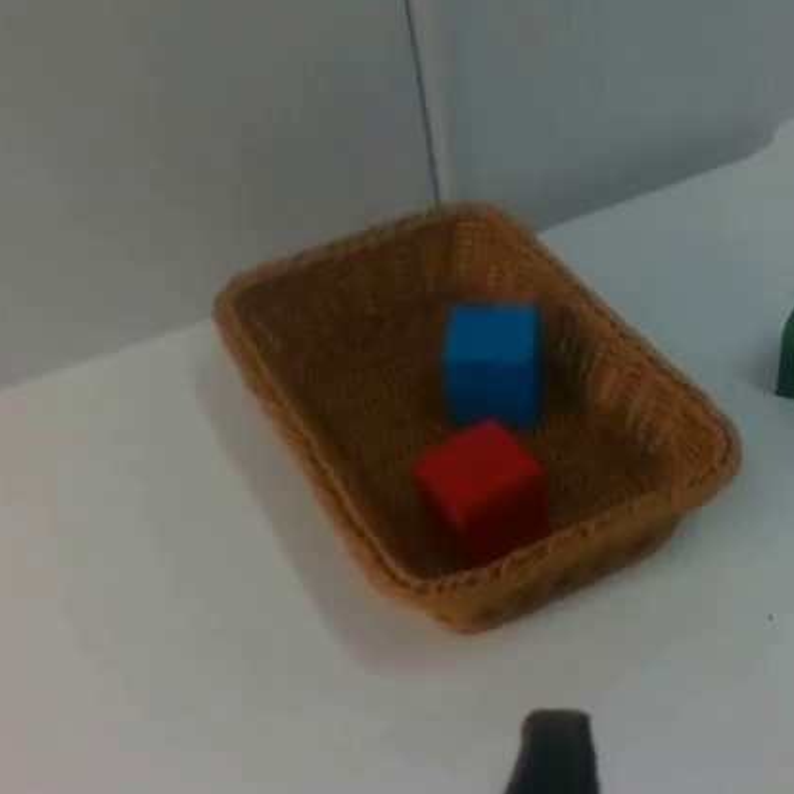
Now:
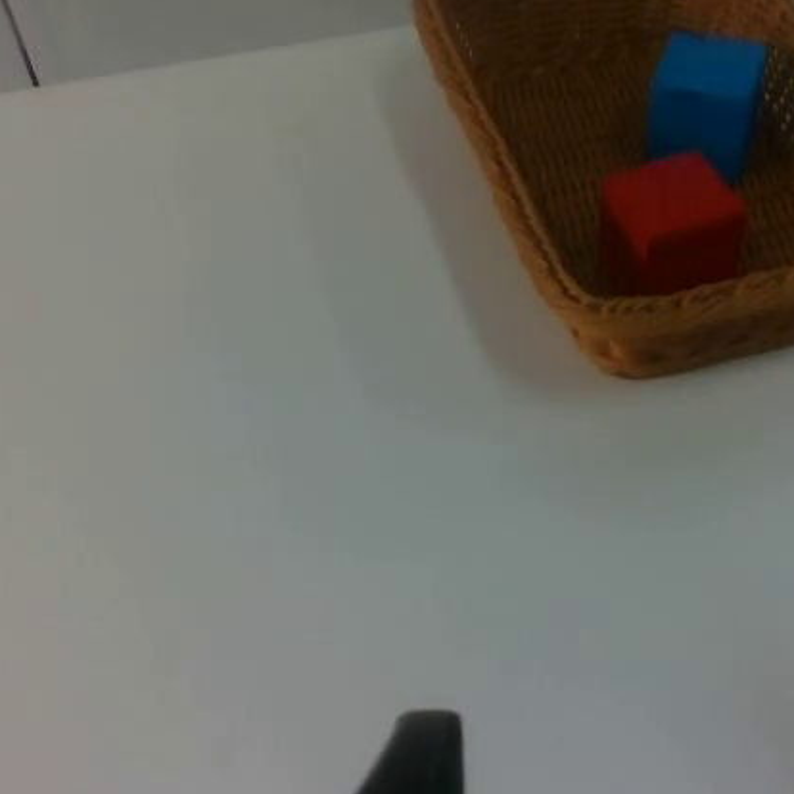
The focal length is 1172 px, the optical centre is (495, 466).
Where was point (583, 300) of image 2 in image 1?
[412, 583]
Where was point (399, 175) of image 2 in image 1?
[227, 468]
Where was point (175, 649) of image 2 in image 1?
out of view
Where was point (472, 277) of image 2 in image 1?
[310, 558]
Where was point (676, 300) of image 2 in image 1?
[494, 569]
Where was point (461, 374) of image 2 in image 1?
[313, 661]
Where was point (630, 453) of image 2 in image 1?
[482, 711]
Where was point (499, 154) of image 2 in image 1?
[314, 452]
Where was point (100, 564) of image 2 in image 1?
out of view
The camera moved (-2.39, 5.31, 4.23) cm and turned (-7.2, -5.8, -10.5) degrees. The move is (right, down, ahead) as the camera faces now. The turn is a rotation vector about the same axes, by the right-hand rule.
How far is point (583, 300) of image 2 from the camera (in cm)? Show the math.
Same point in image 1: (412, 583)
Lens distortion: small
Without the rotation = (412, 583) rotated by (7.2, 5.8, 10.5) degrees = (524, 430)
Disparity in y = 430 - 300 = 130 px
Pixels from centre = 430 - 466 = -36 px
Depth = (focal length * move down - pixels from centre * move ahead) / disparity = (1172 * 5.31 - (-36) * 4.23) / 130 = (6223.32 - (-152.28)) / 130 = 6375.6 / 130 = 49.0 cm
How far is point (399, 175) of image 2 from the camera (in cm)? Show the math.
Same point in image 1: (227, 468)
Lens distortion: small
Without the rotation = (227, 468) rotated by (7.2, 5.8, 10.5) degrees = (364, 284)
Disparity in y = 284 - 175 = 109 px
Pixels from centre = 284 - 466 = -182 px
Depth = (focal length * move down - pixels from centre * move ahead) / disparity = (1172 * 5.31 - (-182) * 4.23) / 109 = (6223.32 - (-769.86)) / 109 = 6993.18 / 109 = 64.2 cm
